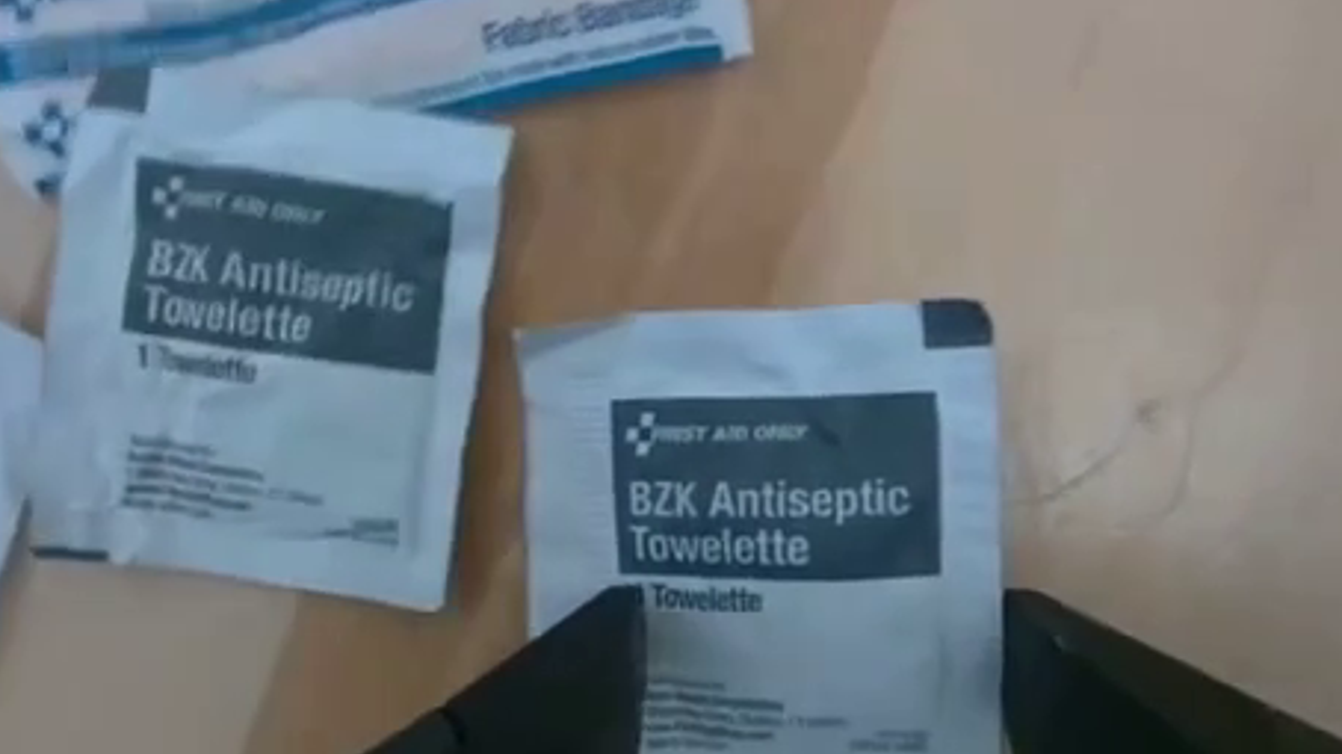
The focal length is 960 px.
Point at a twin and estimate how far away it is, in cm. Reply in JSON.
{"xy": [270, 341], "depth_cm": 10.0}
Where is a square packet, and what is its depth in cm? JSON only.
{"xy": [775, 545], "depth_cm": 10.0}
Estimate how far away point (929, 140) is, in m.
0.097
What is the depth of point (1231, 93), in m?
0.095
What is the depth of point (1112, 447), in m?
0.098
